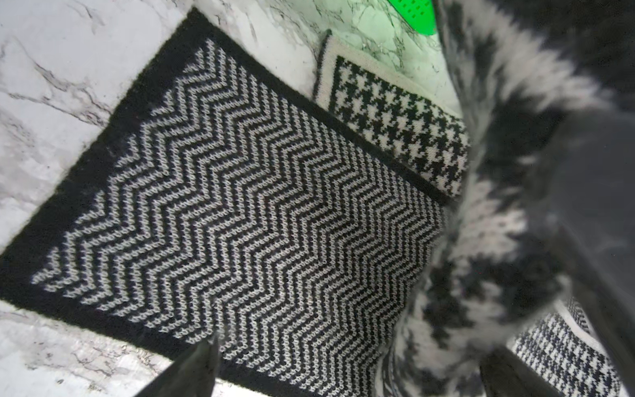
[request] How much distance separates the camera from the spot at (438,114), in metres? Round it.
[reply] About 0.31 metres.
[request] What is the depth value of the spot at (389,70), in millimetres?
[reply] About 301 millimetres.
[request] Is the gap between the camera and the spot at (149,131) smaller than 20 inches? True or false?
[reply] True.
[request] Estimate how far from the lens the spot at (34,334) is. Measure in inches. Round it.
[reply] About 8 inches.
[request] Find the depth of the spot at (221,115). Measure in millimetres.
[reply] About 240 millimetres.
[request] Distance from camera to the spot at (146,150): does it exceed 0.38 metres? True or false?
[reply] False.
